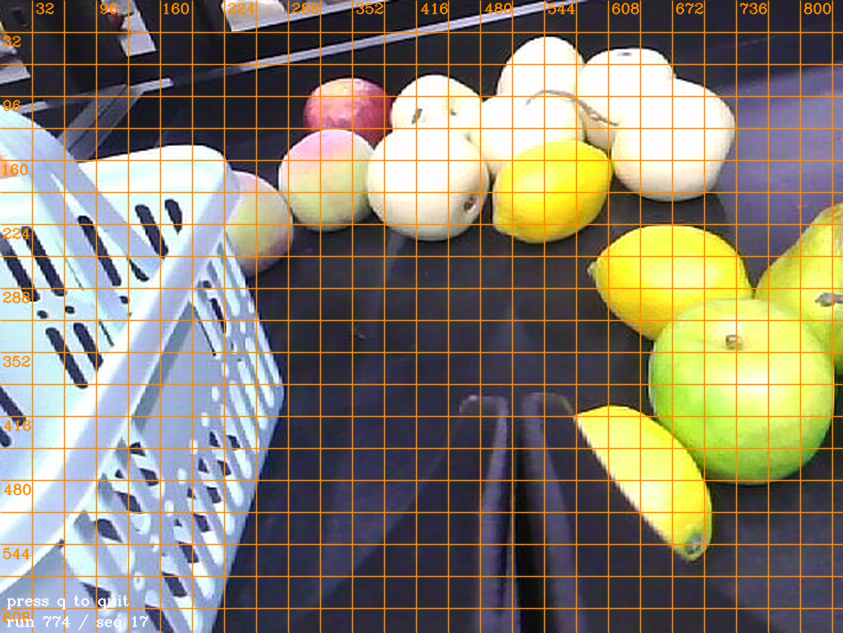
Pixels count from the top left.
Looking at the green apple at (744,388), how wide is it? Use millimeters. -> 77 mm
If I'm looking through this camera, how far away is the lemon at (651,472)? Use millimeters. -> 351 mm
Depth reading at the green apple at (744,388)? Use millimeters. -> 358 mm
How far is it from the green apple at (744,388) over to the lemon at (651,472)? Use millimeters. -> 52 mm
